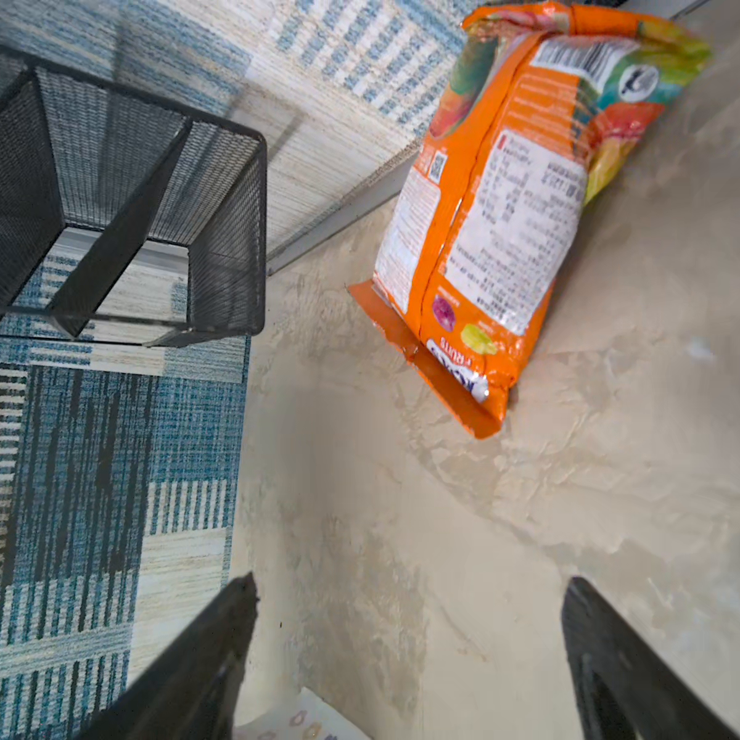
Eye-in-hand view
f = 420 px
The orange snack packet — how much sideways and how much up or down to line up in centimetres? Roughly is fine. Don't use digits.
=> Right: six centimetres and up: eleven centimetres
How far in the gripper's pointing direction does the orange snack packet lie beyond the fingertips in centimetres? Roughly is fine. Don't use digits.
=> Eleven centimetres
